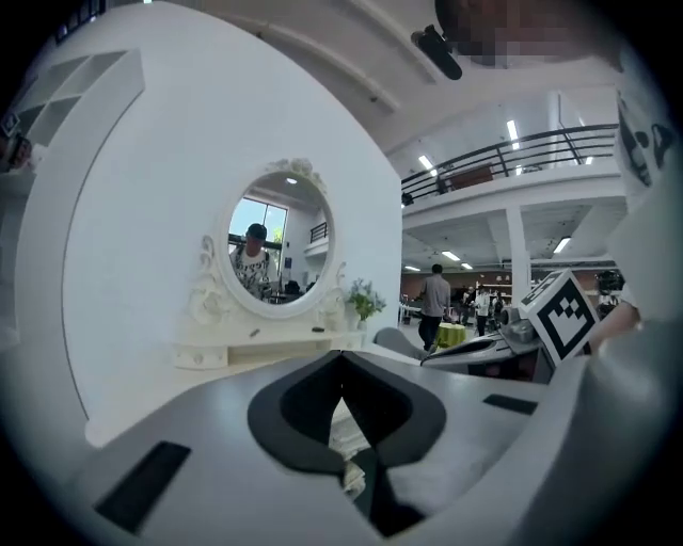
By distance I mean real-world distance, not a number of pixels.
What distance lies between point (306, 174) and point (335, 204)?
20.9 cm

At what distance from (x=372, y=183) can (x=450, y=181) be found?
298.4 cm

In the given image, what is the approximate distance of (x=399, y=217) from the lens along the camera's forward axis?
4.116 feet

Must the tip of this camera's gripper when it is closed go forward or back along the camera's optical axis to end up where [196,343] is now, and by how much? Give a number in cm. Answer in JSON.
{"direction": "forward", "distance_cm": 24.2}

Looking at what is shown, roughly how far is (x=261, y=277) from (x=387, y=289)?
32.35 inches

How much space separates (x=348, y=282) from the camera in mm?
850

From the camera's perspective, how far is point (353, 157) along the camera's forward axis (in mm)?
918

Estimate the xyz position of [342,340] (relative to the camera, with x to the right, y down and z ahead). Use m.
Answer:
(0.005, 0.291, 0.659)

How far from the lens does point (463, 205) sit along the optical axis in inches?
89.55

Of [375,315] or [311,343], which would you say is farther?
[375,315]

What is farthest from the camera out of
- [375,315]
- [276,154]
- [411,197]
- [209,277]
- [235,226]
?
[411,197]

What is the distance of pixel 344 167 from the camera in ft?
2.815

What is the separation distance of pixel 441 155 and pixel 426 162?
0.543 metres

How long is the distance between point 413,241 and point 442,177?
6.053ft

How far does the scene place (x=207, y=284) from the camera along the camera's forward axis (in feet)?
1.534

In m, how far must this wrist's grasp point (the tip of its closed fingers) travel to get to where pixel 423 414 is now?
0.071

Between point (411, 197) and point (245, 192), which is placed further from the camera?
point (411, 197)

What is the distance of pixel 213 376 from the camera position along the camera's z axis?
1.123ft

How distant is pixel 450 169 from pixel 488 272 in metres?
4.591

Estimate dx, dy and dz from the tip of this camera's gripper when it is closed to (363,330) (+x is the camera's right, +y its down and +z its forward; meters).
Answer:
(0.111, 0.249, 0.708)

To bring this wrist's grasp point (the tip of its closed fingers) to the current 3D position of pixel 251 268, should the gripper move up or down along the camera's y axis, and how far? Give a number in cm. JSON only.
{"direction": "up", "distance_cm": 7.1}

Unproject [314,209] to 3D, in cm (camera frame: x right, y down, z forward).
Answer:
(-13.2, -31.5, 76.5)

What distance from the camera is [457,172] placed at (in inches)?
104.20

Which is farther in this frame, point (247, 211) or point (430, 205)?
point (430, 205)

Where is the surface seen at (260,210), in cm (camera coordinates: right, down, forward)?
(-33.2, -25.9, 60.7)

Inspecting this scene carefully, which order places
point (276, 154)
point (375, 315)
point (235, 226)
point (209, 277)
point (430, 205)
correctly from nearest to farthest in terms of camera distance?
1. point (209, 277)
2. point (235, 226)
3. point (276, 154)
4. point (375, 315)
5. point (430, 205)

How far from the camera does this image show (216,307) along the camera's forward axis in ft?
1.572
